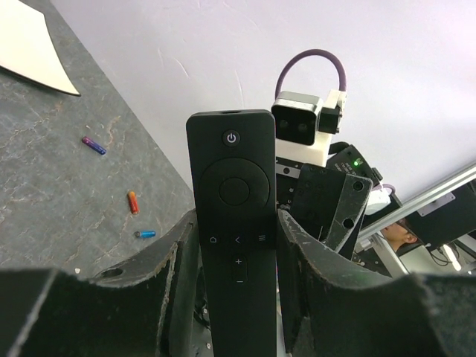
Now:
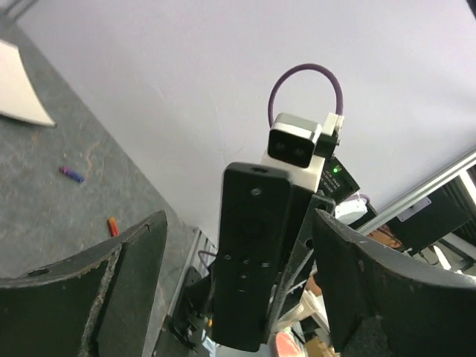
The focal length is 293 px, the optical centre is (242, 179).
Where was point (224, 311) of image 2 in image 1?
moved
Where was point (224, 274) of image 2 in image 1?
moved
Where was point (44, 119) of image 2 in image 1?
[67, 88]
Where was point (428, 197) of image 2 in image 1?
[453, 193]
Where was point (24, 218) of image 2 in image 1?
[48, 184]
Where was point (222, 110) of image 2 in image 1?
[245, 90]
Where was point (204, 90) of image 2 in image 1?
[228, 68]
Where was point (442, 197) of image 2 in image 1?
[466, 194]
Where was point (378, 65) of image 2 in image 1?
[413, 50]
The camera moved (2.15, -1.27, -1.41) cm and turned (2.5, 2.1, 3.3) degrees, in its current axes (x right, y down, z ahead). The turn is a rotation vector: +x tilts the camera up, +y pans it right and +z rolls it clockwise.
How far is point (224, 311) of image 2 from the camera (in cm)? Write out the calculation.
In image 1: it moved, so can't triangulate
Depth ~ 20.0 cm
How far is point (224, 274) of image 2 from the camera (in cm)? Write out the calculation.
In image 1: it moved, so can't triangulate
Depth ~ 18.7 cm
